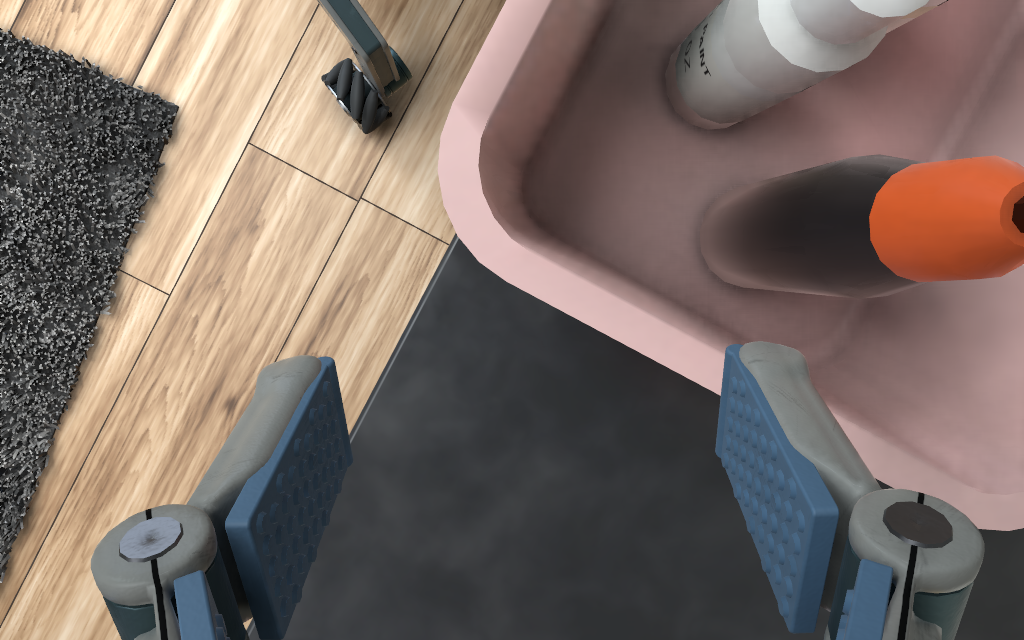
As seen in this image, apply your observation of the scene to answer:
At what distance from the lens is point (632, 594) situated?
0.371m

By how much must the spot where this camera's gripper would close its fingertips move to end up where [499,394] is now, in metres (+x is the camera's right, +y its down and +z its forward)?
(-0.009, 0.016, 0.223)

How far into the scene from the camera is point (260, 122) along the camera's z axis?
119.6cm

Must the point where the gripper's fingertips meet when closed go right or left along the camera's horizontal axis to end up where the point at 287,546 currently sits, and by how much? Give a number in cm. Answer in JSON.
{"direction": "left", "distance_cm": 3.7}

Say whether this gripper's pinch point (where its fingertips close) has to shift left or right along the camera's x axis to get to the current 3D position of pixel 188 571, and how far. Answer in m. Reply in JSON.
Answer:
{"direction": "left", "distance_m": 0.044}

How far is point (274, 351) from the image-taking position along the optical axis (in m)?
1.227

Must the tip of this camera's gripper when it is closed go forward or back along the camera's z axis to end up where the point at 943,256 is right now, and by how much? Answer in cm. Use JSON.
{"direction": "forward", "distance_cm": 5.6}

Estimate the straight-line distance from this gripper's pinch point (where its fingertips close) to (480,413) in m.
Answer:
0.225

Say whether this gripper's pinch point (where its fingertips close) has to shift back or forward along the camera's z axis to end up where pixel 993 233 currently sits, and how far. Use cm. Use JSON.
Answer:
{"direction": "forward", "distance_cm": 4.4}

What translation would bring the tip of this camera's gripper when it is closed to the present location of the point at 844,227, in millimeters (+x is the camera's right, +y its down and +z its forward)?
(98, -48, 92)

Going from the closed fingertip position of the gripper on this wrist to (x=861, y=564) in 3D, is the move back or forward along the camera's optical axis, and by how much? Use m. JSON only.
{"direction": "back", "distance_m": 0.046}

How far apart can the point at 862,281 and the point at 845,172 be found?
0.115 ft

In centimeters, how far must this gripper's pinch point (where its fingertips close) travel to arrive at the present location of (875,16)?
16.0

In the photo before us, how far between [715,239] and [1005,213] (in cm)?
15.4

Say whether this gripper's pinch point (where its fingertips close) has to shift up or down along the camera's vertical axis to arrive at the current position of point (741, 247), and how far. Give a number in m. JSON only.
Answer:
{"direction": "up", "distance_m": 0.049}

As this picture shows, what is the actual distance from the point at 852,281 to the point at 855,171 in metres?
0.035

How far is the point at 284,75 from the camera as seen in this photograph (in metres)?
1.193

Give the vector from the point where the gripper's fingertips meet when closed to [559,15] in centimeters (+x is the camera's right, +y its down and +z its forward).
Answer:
(1.2, -11.6, 9.9)

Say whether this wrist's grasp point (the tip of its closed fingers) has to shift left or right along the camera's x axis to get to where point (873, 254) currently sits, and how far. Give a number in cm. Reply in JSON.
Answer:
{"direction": "right", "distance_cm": 10.3}

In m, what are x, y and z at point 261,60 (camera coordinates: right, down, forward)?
(-0.402, -0.416, 1.189)
